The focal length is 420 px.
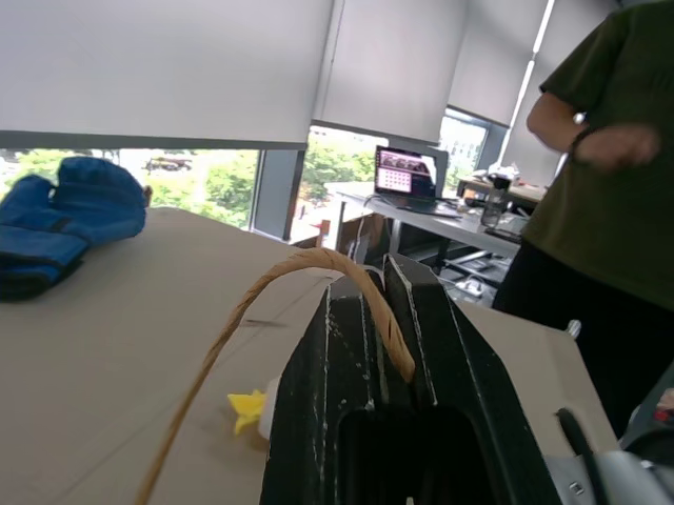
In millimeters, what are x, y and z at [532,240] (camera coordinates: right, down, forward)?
(443, -36, 929)

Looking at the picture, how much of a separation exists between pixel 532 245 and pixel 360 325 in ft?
3.181

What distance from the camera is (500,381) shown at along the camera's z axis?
0.205 feet

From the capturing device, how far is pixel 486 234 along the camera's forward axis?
1.227 m

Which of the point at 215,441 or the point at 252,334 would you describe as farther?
the point at 252,334

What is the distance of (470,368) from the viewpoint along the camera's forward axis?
6.2 centimetres

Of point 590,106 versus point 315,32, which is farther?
point 315,32

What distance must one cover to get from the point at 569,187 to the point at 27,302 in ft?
3.134

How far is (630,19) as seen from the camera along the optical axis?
0.825 meters

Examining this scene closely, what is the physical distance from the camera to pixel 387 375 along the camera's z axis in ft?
0.202

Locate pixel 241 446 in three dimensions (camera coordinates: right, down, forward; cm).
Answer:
(-6.4, 13.1, 28.5)

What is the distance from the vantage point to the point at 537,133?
2.948ft

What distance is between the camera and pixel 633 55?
0.817 metres

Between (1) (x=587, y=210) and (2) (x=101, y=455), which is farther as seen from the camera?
(1) (x=587, y=210)

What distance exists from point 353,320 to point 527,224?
0.984 m

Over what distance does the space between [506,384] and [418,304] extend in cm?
1.8

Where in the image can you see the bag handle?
(306, 264)

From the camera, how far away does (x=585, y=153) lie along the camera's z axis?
0.842 meters
